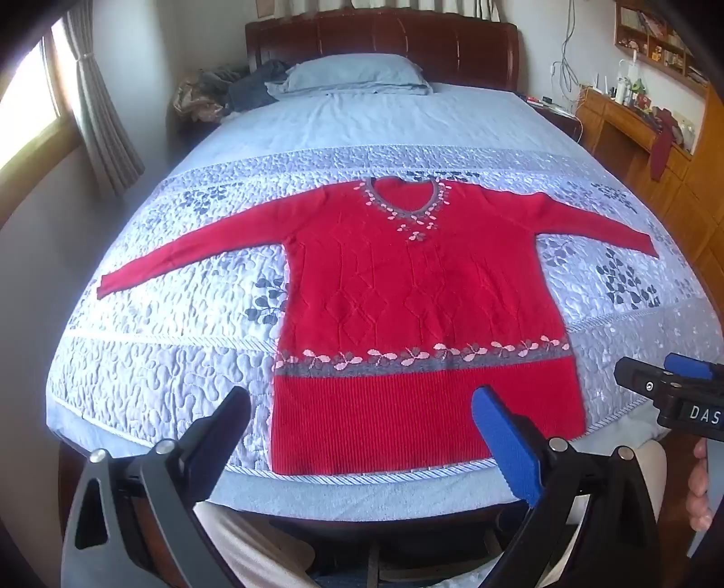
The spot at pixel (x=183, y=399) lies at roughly 11.5 inches from the camera.
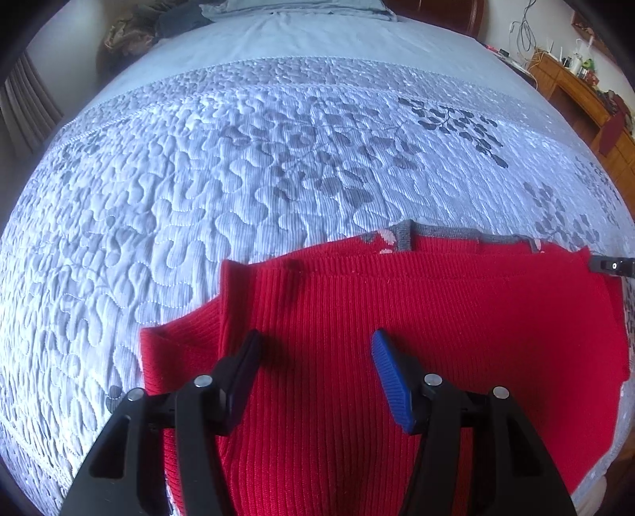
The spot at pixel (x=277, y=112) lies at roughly 9.6 inches from the camera.
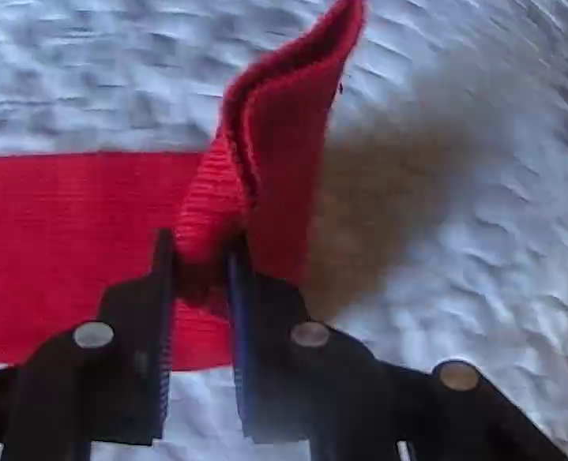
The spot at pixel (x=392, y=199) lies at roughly 9.5 inches from the camera.
